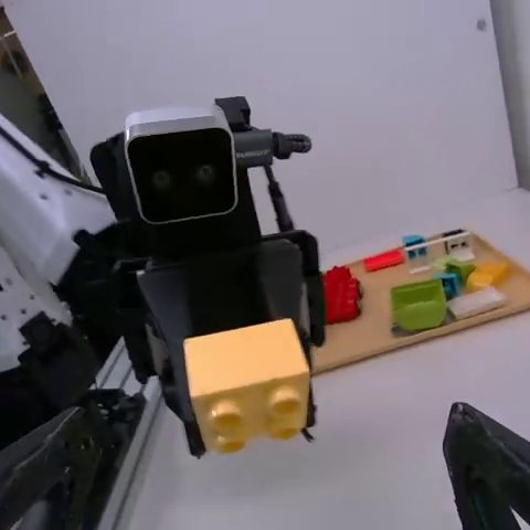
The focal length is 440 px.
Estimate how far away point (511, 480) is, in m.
0.068
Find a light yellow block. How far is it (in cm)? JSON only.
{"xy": [246, 372], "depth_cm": 11.6}
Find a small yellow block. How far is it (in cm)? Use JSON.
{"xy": [491, 273], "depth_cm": 57.1}
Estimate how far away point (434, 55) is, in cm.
74.9
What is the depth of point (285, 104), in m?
0.784
